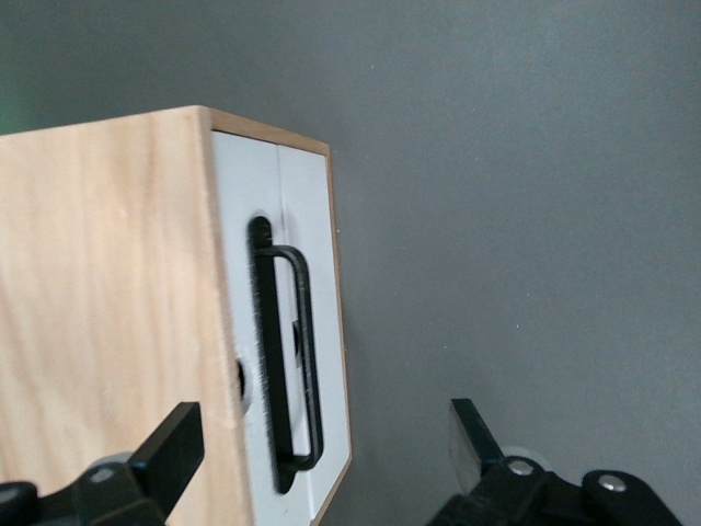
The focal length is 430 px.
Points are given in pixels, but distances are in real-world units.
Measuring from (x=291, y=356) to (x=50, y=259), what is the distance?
17.2cm

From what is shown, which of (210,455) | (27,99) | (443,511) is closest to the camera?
(443,511)

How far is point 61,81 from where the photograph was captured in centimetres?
51.0

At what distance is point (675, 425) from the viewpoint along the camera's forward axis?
375 millimetres

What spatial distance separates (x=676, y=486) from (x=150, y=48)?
68.5 cm

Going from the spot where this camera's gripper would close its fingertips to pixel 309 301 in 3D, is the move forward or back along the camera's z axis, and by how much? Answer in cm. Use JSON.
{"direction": "forward", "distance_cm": 12.8}

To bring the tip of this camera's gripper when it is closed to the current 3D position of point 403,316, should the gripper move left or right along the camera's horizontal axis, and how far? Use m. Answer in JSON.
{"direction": "right", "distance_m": 0.061}

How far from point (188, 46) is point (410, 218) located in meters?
0.303

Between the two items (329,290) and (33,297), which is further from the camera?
(329,290)

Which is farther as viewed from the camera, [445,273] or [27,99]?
[27,99]

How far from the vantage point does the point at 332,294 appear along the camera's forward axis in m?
0.424

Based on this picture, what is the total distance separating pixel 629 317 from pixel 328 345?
273 millimetres

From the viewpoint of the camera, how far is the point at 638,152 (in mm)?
351

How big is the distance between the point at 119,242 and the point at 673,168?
41.9cm

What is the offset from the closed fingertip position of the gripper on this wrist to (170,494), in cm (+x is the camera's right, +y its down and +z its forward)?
(-4.4, 0.5, -4.0)

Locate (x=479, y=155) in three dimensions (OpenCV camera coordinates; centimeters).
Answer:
(11.5, -10.4, 38.9)

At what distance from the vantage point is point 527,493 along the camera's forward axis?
0.313 ft

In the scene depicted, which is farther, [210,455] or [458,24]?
[458,24]

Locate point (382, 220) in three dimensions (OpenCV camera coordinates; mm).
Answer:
(29, -47, 426)

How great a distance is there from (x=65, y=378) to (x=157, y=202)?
150mm

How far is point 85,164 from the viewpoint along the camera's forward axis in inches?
10.11

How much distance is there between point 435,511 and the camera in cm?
45.6

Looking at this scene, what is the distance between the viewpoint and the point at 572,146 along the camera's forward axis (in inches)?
14.36

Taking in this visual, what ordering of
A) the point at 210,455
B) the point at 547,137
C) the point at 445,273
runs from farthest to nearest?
the point at 445,273 → the point at 547,137 → the point at 210,455

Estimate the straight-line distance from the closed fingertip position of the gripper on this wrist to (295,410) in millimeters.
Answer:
156

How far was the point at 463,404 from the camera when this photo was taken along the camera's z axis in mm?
142

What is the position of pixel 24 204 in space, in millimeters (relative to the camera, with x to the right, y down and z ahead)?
(-217, -42, 277)
